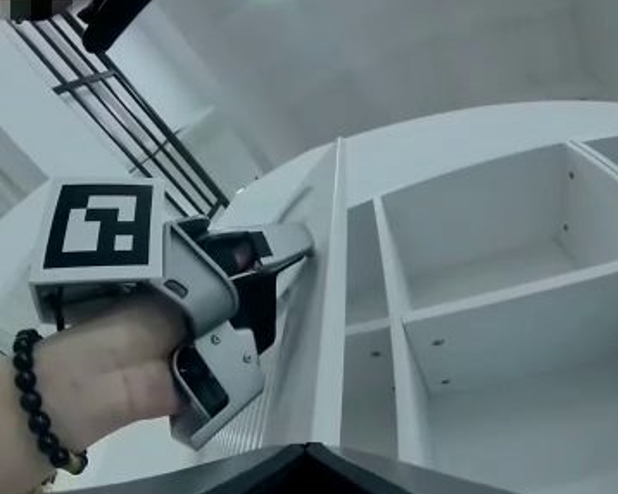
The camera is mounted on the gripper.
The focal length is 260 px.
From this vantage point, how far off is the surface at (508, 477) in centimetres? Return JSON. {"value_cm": 22.9}
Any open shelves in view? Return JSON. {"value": true}
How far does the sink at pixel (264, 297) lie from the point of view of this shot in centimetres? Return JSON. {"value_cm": null}
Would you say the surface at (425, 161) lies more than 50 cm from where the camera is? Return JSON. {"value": true}
